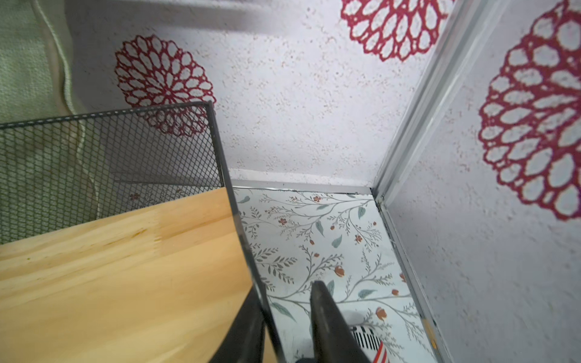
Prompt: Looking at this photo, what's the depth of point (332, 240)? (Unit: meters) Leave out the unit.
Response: 0.370

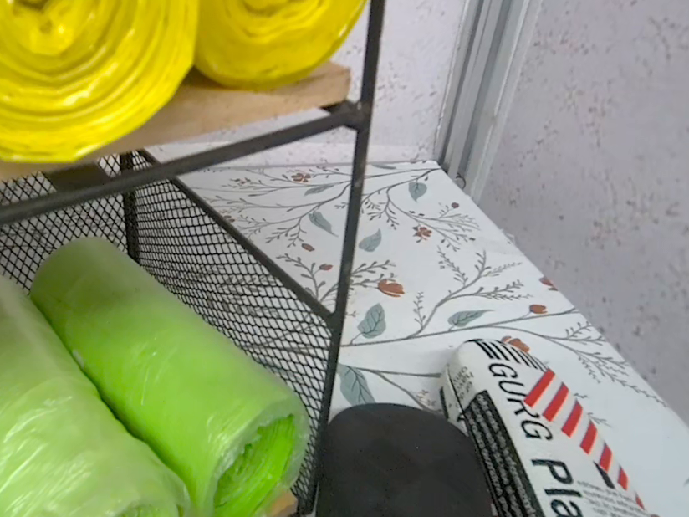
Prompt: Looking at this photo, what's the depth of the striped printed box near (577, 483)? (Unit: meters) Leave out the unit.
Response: 0.222

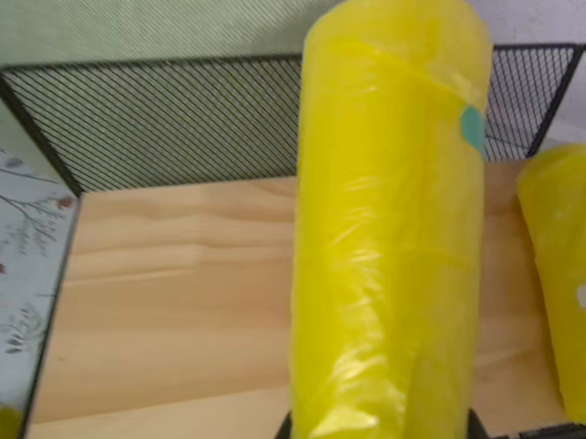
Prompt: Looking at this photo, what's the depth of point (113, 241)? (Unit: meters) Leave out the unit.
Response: 0.264

